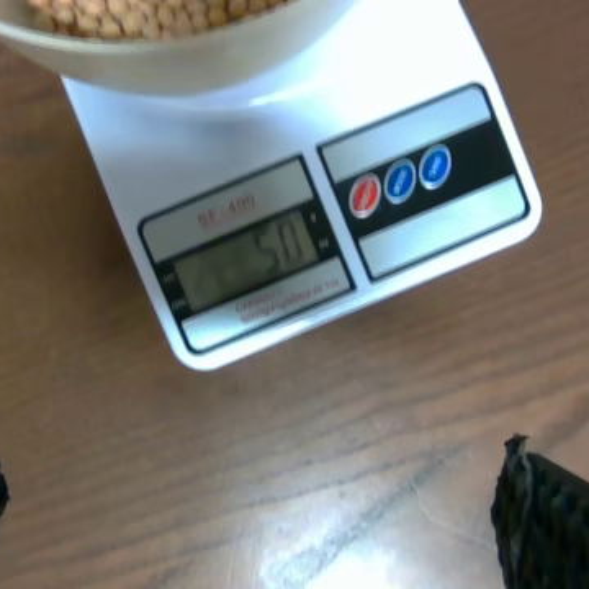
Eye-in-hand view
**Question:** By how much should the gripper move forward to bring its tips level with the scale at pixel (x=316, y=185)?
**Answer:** 12.5 centimetres

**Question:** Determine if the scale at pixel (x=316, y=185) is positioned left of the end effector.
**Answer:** No

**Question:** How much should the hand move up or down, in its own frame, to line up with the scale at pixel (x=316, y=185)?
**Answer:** Up 2.2 centimetres

